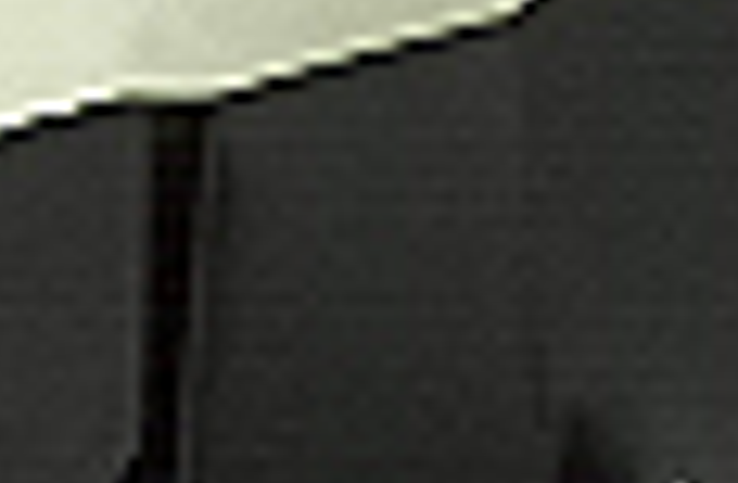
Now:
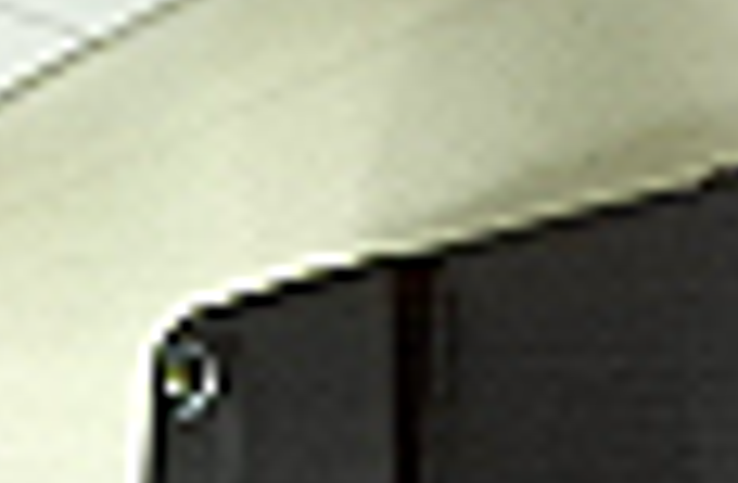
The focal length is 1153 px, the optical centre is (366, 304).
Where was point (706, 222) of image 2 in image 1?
[559, 21]
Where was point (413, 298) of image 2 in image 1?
[176, 147]
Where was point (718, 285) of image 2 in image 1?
[576, 95]
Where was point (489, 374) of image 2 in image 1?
[270, 245]
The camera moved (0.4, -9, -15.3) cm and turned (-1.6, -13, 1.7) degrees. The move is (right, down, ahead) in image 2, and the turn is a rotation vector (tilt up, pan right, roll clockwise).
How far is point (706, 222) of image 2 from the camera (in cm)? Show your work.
Match in image 1: (559, 21)
Lens distortion: small
With the camera's turn undone = (559, 21) rotated by (1.6, 13, -1.7) degrees = (836, -44)
Shift in y = -44 - 222 = -266 px
Pixels from centre = -44 - 304 = -348 px
Depth = (focal length * move down - pixels from centre * move ahead) / shift = (1153 * (-9) - (-348) * (-15.3)) / (-266) = (-10377 - 5324.4) / (-266) = -15701.4 / (-266) = 59.0 cm
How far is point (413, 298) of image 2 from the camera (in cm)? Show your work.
Match in image 1: (176, 147)
Lens distortion: small
With the camera's turn undone = (176, 147) rotated by (1.6, 13, -1.7) degrees = (434, 118)
Shift in y = 118 - 298 = -180 px
Pixels from centre = 118 - 304 = -186 px
Depth = (focal length * move down - pixels from centre * move ahead) / shift = (1153 * (-9) - (-186) * (-15.3)) / (-180) = (-10377 - 2845.8) / (-180) = -13222.8 / (-180) = 73.5 cm
